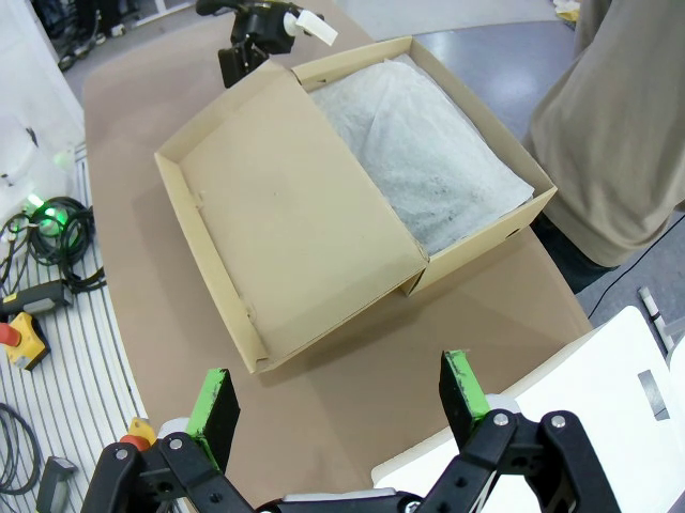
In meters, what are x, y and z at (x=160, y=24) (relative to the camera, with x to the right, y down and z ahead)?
(-1.227, -1.703, 2.145)

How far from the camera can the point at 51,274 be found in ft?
3.45

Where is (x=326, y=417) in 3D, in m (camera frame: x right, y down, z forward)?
(-0.014, 0.219, 0.546)

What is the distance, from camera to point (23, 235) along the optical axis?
41.21 inches

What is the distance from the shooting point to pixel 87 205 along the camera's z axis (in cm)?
118.8

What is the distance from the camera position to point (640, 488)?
304 millimetres

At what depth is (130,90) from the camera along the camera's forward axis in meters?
0.96

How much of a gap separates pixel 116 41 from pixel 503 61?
8.552 ft

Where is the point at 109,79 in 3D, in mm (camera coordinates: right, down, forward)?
(-736, -614, 1013)

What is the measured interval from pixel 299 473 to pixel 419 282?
328mm

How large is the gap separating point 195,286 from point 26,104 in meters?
1.12

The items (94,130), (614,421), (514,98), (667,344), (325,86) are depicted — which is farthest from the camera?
(514,98)

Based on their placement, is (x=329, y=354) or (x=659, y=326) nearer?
(x=329, y=354)

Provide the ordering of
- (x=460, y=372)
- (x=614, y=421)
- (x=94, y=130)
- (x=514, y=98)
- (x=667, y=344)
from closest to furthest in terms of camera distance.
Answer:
1. (x=460, y=372)
2. (x=614, y=421)
3. (x=94, y=130)
4. (x=667, y=344)
5. (x=514, y=98)

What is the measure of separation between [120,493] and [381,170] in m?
0.54

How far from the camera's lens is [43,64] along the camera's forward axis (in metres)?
0.96

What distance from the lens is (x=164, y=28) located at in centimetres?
210.0

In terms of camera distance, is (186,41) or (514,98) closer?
(186,41)

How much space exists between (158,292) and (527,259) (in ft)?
2.12

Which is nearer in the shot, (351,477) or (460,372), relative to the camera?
(460,372)

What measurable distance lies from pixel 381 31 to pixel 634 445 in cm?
212.4

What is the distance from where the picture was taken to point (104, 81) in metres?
1.02

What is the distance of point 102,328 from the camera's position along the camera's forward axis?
979 mm
